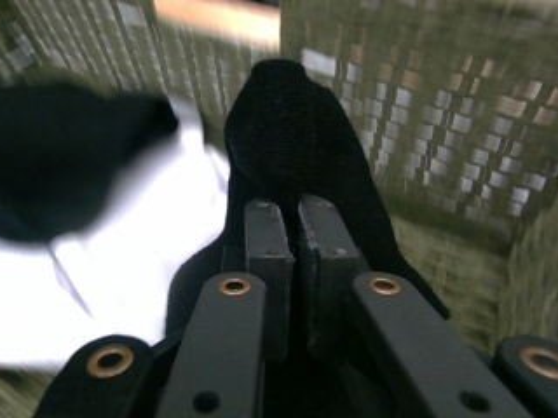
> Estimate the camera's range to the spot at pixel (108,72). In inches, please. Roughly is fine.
about 11 in
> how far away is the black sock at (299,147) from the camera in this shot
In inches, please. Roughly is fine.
about 4 in
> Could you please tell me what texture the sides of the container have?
They have an open woven texture with small gaps that let light through.
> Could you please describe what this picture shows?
A dark two-fingered gripper is closed on a piece of black knitted fabric that looks like a sock, inside a greenish woven basket with white cloth and another black item at the left.
